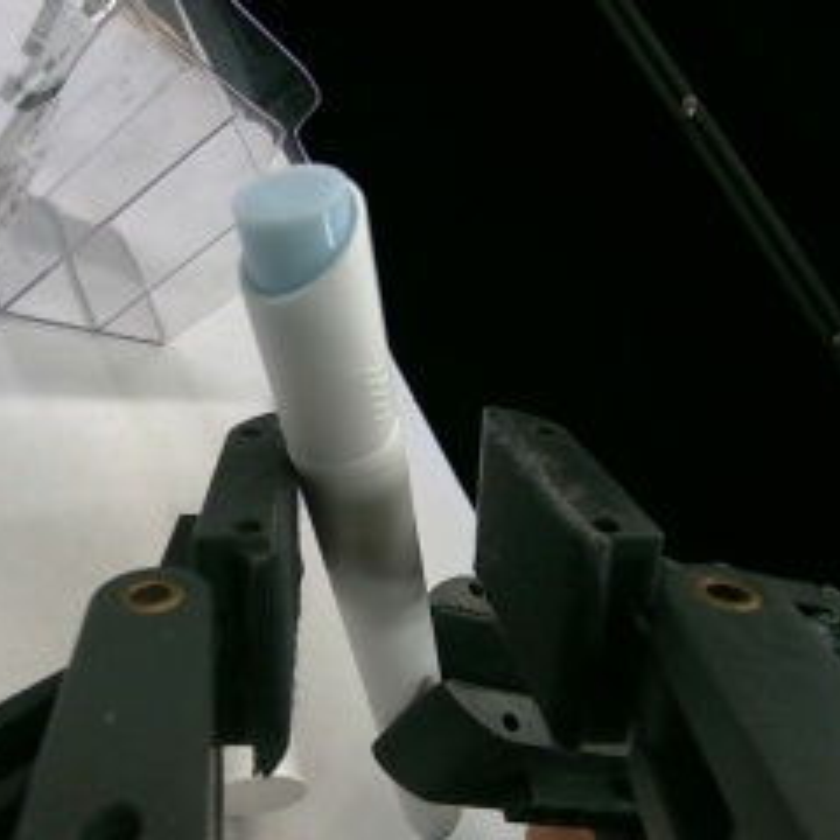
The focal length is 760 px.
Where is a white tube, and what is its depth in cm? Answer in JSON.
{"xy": [362, 446], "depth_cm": 8.6}
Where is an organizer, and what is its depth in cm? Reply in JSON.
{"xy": [36, 131], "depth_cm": 16.8}
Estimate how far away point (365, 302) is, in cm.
8.1
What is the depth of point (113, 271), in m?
0.234
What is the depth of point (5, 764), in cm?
6.3
